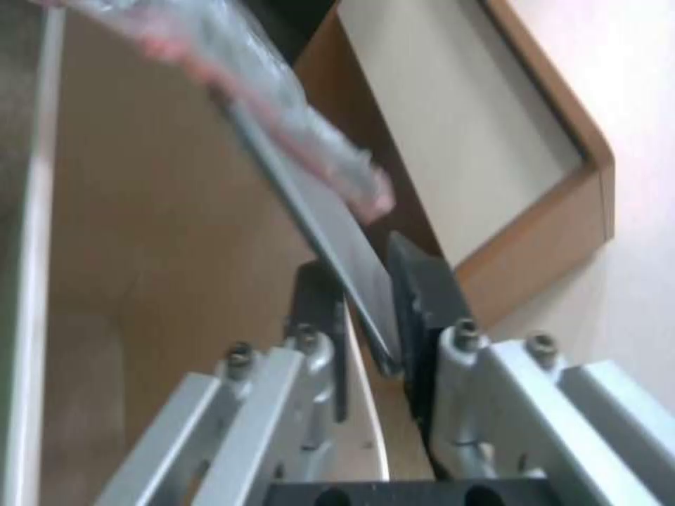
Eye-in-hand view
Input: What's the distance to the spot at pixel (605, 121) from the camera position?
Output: 56 centimeters, roughly.
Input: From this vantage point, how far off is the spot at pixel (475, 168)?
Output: Roughly 38 centimeters from the viewpoint.
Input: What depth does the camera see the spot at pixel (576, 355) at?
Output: It's about 56 centimeters away.
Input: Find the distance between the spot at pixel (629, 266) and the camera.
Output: Roughly 53 centimeters.
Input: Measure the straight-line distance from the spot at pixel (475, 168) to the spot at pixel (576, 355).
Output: roughly 37 centimeters
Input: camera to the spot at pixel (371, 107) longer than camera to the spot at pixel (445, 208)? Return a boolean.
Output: True
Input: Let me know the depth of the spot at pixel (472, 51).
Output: Approximately 39 centimeters.
